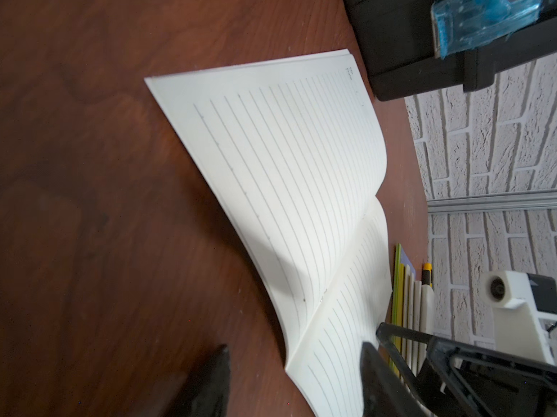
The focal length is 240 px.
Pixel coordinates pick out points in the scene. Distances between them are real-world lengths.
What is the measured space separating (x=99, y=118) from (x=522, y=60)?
0.318m

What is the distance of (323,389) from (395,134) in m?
0.363

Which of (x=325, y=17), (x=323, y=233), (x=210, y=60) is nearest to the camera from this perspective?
(x=210, y=60)

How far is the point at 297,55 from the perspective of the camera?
15.6 cm

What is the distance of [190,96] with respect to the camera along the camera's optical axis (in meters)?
0.092

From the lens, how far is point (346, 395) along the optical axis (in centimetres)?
17.9

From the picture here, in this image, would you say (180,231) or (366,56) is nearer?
(180,231)

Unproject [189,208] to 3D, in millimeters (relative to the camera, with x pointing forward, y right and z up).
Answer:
(91, -32, 0)

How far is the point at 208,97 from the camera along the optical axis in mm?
98

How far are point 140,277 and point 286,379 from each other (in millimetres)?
96

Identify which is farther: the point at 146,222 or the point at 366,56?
the point at 366,56

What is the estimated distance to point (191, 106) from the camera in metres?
0.092

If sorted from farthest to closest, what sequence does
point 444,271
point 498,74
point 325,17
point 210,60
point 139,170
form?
point 444,271 > point 498,74 > point 325,17 > point 210,60 > point 139,170

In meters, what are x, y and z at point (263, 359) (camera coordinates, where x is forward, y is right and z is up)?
(0.116, -0.007, -0.068)

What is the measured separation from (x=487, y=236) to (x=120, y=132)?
2.928ft

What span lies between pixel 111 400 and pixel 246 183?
0.079 meters

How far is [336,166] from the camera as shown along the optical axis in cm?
17.8

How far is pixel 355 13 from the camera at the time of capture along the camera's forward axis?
225mm

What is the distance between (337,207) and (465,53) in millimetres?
185

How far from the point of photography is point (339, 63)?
202 millimetres

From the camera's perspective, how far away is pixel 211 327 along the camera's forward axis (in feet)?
0.312

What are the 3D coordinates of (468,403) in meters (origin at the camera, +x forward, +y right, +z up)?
(0.143, 0.122, -0.118)

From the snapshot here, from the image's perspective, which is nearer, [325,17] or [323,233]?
[323,233]
